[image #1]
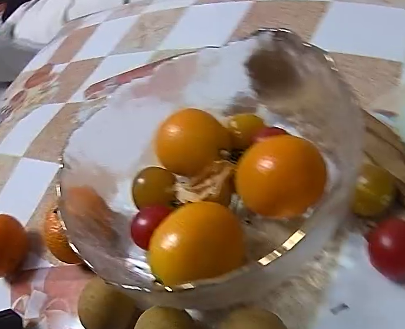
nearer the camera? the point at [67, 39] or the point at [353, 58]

The point at [353, 58]

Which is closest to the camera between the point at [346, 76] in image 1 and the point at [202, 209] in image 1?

The point at [202, 209] in image 1

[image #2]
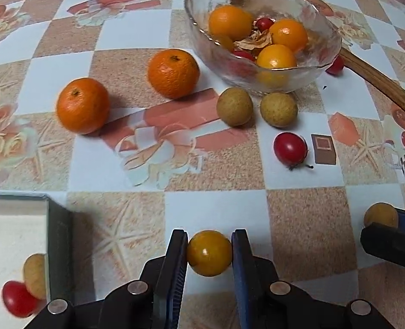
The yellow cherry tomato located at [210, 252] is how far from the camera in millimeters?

~111 mm

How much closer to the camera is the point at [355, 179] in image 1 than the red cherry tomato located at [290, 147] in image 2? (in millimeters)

62 mm

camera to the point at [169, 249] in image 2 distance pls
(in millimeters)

~104 mm

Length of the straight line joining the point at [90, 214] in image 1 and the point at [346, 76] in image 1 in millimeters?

~160 mm

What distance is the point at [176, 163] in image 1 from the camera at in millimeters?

~166 mm

